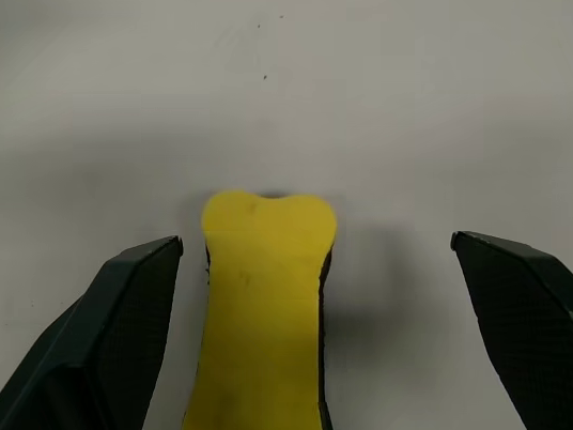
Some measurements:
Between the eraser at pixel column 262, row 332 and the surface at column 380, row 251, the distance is 4.8 centimetres.
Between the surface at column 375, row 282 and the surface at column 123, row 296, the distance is 8.0 centimetres.
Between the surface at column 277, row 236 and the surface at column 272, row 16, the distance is 10.7 centimetres.
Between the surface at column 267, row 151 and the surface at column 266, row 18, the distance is 6.4 centimetres.
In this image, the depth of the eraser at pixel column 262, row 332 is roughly 10.4 centimetres.
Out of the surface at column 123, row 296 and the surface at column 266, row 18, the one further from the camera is the surface at column 266, row 18.
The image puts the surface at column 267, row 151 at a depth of 14.9 centimetres.
